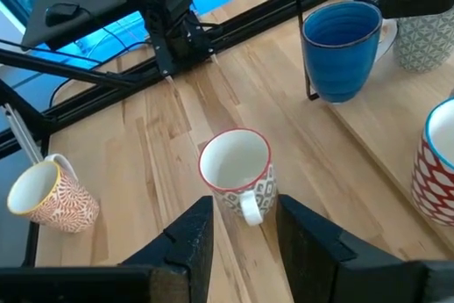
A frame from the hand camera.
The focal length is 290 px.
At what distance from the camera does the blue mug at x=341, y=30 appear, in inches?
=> I'd say 14.3 in.
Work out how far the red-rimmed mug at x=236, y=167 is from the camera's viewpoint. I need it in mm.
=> About 371 mm.
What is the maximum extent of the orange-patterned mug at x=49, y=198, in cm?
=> Best guess, 11.6 cm.
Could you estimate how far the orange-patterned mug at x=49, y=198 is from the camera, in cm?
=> I'd say 38.5 cm.
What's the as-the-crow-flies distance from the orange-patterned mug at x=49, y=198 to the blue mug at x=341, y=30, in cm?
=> Approximately 44.6 cm.
